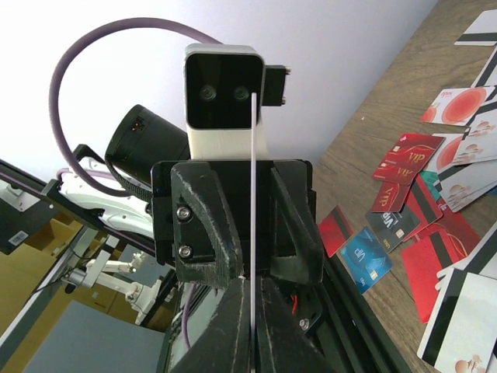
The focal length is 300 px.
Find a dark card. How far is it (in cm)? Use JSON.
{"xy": [390, 227], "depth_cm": 37.6}
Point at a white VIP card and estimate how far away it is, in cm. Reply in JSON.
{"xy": [458, 341], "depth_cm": 24.5}
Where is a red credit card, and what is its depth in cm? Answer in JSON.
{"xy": [392, 194], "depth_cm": 40.3}
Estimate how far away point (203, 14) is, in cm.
62.3
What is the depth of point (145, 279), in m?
1.45
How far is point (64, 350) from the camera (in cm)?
258.7
